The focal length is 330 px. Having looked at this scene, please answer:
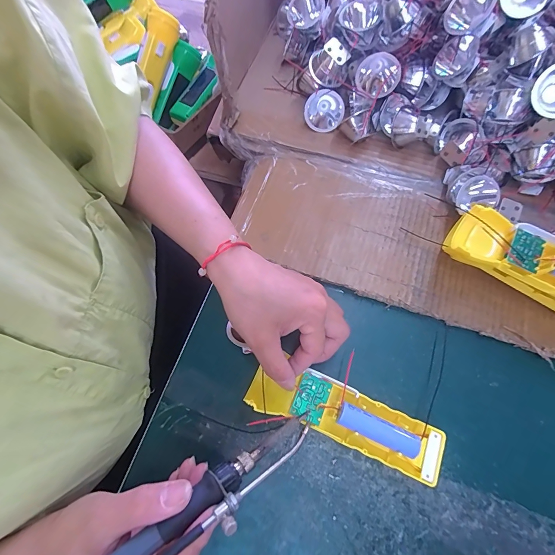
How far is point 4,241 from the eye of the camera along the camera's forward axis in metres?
0.18

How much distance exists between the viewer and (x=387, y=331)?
1.030 ft

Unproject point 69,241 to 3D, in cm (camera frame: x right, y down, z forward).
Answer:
(-13.6, -2.3, 21.4)

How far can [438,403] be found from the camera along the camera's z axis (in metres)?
0.29

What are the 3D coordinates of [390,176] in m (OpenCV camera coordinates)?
(0.126, -0.113, 0.368)

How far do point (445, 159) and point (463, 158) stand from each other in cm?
1.7

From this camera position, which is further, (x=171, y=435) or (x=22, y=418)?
(x=171, y=435)

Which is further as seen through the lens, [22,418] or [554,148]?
[554,148]

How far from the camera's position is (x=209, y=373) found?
1.010 feet

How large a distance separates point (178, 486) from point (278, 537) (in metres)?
0.11

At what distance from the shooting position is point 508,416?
285 millimetres

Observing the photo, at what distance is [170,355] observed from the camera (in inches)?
15.87

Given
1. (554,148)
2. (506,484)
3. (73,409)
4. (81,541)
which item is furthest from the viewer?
(554,148)

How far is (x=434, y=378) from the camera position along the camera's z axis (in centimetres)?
29.8

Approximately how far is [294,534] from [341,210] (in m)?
0.30

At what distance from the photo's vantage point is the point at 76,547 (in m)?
0.19

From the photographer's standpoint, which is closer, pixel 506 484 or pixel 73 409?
pixel 73 409

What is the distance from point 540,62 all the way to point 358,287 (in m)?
0.26

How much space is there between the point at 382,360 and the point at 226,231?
185 mm

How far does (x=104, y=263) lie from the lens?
0.24 m

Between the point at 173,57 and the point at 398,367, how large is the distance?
0.59 metres

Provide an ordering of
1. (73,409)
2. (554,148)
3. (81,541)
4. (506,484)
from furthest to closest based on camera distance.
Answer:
(554,148) > (506,484) > (73,409) > (81,541)

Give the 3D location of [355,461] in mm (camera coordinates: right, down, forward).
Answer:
(65, 154, 274)
